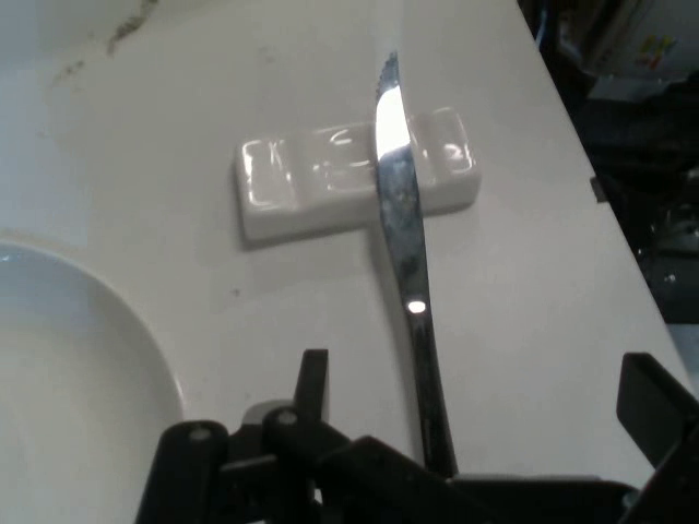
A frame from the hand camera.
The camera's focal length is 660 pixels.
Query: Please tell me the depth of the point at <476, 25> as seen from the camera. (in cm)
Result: 33.5
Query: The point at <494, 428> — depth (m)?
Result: 0.266
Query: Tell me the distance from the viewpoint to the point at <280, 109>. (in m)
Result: 0.314
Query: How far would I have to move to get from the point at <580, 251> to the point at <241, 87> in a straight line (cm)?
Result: 17.4
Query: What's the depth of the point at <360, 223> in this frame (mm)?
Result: 294
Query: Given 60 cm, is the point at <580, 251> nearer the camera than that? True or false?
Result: true
